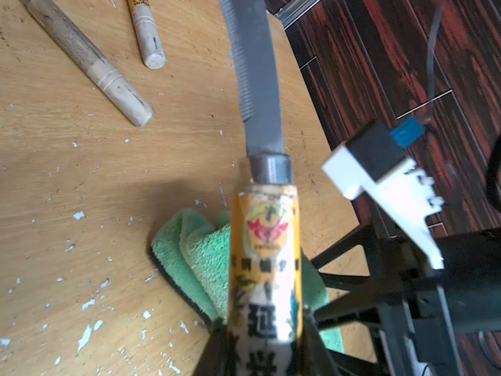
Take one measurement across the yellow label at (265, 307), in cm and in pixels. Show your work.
Physical size ≈ 1.7 cm
Edges: (229, 307), (301, 307)
Size in the image = 301 - 229 = 72 px
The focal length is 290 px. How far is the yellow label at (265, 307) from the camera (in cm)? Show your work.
Distance = focal length * physical size / size in the image = 290 * 1.7 / 72 = 6.8 cm
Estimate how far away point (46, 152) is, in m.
0.23
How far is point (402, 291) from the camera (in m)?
0.17
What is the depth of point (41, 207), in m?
0.21
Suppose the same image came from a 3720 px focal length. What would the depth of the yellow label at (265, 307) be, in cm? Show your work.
Distance = focal length * physical size / size in the image = 3720 * 1.7 / 72 = 87.8 cm
